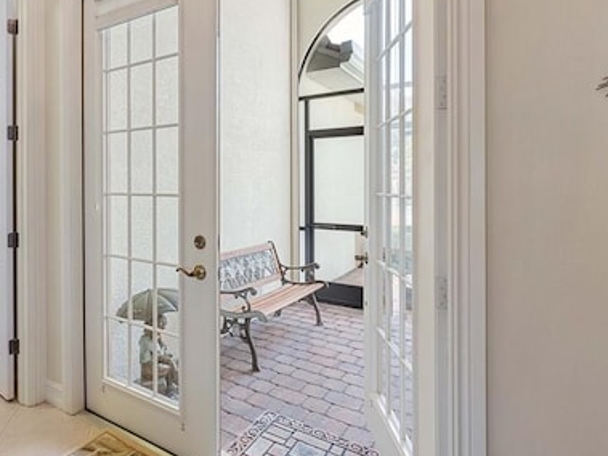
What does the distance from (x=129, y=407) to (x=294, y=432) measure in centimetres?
85

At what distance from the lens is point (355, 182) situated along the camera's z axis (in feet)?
15.7

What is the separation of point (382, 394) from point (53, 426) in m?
1.64

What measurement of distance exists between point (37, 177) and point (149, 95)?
2.77 feet

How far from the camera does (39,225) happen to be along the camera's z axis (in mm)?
2151

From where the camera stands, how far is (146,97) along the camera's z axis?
75.3 inches

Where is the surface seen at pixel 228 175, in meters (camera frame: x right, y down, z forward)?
(-0.69, -0.47, 3.77)

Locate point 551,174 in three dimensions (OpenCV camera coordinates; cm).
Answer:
(61, -15, 123)

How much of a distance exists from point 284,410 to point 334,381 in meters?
0.53

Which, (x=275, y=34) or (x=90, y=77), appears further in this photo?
(x=275, y=34)

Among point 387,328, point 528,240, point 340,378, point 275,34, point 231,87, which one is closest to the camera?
point 528,240

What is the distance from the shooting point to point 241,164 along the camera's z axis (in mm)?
3943

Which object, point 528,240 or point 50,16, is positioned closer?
point 528,240

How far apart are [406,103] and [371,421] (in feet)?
4.96

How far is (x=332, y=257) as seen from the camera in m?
4.99

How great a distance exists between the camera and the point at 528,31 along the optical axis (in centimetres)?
120

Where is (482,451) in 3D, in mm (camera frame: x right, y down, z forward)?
(467, 607, 1353)

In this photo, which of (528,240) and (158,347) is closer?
(528,240)

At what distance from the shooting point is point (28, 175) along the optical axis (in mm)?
2100

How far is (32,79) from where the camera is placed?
81.2 inches

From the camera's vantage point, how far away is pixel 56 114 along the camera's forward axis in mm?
2075

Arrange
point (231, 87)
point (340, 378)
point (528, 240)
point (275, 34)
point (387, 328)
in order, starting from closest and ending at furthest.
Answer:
1. point (528, 240)
2. point (387, 328)
3. point (340, 378)
4. point (231, 87)
5. point (275, 34)

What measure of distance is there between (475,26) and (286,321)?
3.35 meters
